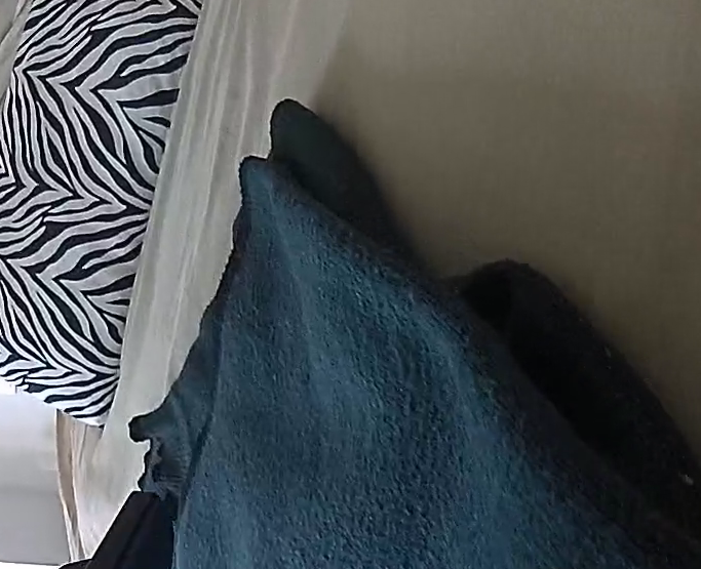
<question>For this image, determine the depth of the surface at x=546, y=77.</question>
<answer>5.7 in.</answer>
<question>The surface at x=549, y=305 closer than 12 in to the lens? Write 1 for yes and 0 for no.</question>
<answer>1</answer>
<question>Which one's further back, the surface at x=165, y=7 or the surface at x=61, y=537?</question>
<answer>The surface at x=61, y=537.</answer>
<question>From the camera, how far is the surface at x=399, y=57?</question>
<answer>8.4 in.</answer>
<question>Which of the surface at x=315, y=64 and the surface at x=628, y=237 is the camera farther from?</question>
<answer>The surface at x=315, y=64.</answer>
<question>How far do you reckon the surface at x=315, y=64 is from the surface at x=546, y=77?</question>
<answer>6.3 in.</answer>
